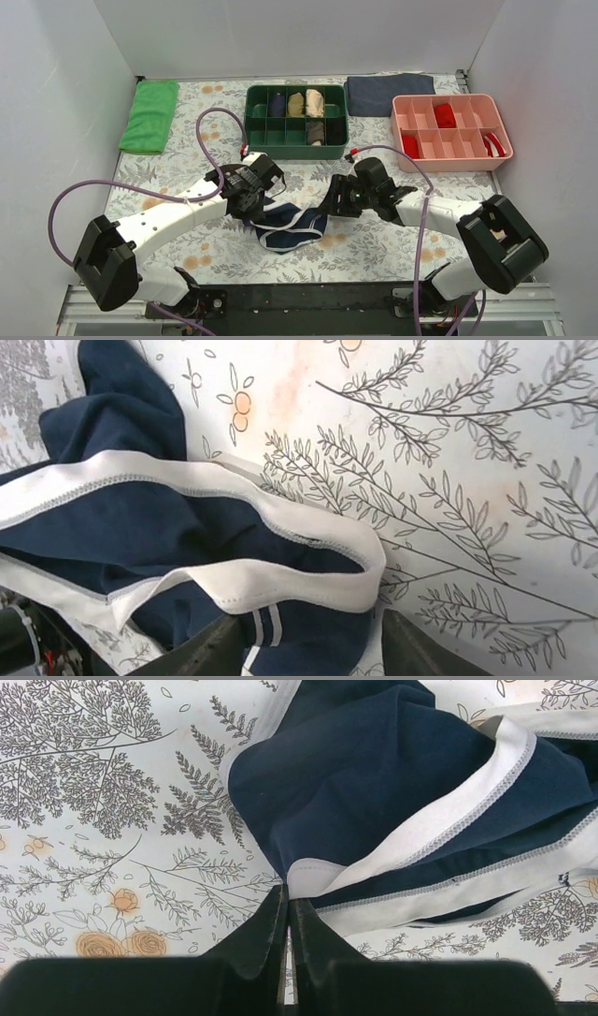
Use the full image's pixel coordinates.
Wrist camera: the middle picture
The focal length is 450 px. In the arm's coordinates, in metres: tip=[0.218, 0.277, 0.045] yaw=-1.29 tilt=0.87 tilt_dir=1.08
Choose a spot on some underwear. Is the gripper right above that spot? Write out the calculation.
Underwear: at (120, 530)
Spot straight below the gripper: (318, 618)
Offset right in the image ≈ -0.071 m
Offset up in the image ≈ 0.025 m
Image right, in the arm's axes = (cos(yaw), sin(yaw)) = (cos(-1.29), sin(-1.29)) = (0.277, -0.961)
Image up, in the arm's axes = (-sin(yaw), cos(yaw)) = (0.961, 0.277)
Move = offset right · image right + offset up · image up = -0.071 · (0.277, -0.961) + 0.025 · (0.961, 0.277) = (0.004, 0.075) m
Goal = tip + move = (0.218, 0.277) + (0.004, 0.075) = (0.222, 0.352) m
Length of the move = √(0.004² + 0.075²) = 0.075 m
Lined up (within 0.02 m)? 0.075 ≥ 0.02, so no
